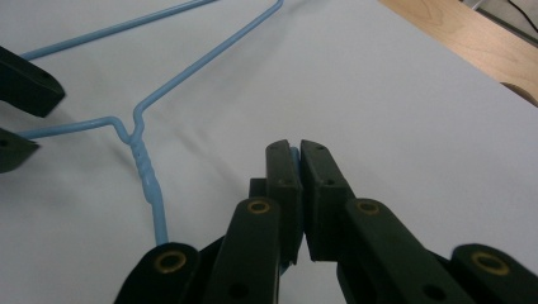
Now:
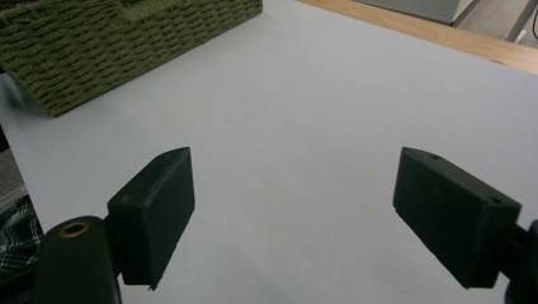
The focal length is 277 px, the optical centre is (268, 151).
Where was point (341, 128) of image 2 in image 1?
hidden
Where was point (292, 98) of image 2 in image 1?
[164, 150]
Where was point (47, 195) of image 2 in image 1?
out of view
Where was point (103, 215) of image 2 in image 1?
out of view
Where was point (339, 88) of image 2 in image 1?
[266, 131]
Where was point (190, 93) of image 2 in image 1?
out of view
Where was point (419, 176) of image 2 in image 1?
on the gripper
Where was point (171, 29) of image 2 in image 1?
out of view
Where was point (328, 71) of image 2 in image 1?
[250, 82]
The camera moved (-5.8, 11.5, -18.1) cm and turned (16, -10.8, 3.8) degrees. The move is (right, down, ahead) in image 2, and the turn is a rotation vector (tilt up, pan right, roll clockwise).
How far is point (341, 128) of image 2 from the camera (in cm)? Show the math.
Match in image 1: hidden, so can't triangulate
Depth: about 30.3 cm
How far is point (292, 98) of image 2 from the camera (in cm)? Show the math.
Match in image 1: (164, 150)
Lens distortion: small
Without the rotation = (164, 150) rotated by (-16, 10.8, -3.8) degrees = (220, 233)
Shift in y = 233 - 98 = 135 px
Pixels from centre = 233 - 151 = 82 px
Depth = (focal length * move down - pixels from centre * move ahead) / shift = (277 * 11.5 - 82 * (-18.1)) / 135 = (3185.5 - (-1484.2)) / 135 = 4669.7 / 135 = 34.6 cm
